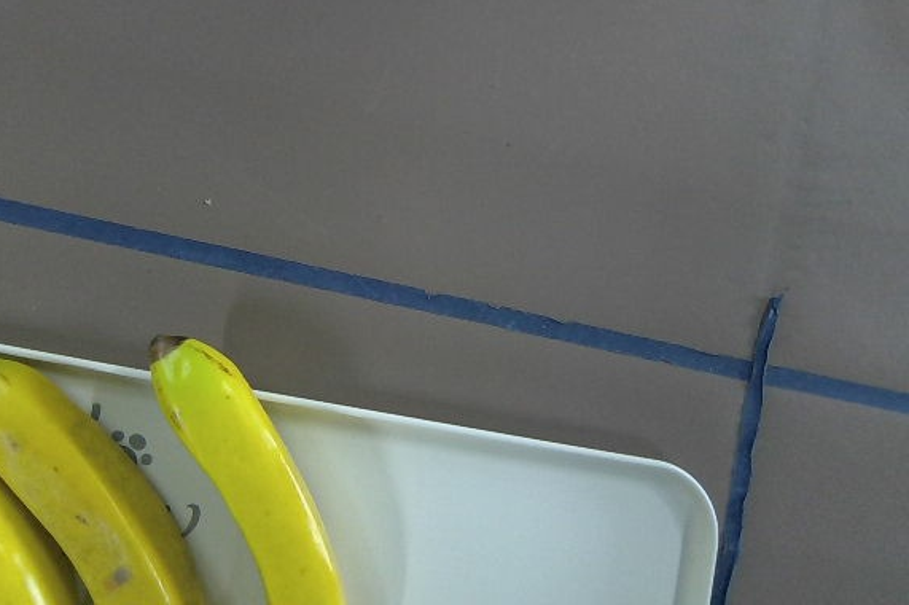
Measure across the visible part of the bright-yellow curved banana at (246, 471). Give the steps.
Physical size ≈ 3.0 cm
Opposite edges: (219, 487), (286, 450)
Size in the image = √((286 − 219)² + (487 − 450)²) = 77 px
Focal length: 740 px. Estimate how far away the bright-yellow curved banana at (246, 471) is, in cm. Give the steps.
Depth = focal length × physical size / size in the image = 740 × 3.0 / 77 = 28.8 cm
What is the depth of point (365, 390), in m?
0.340
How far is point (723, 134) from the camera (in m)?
0.369
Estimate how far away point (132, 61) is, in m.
0.340
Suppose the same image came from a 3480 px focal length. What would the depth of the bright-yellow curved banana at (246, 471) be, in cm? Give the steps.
Depth = focal length × physical size / size in the image = 3480 × 3.0 / 77 = 135.6 cm
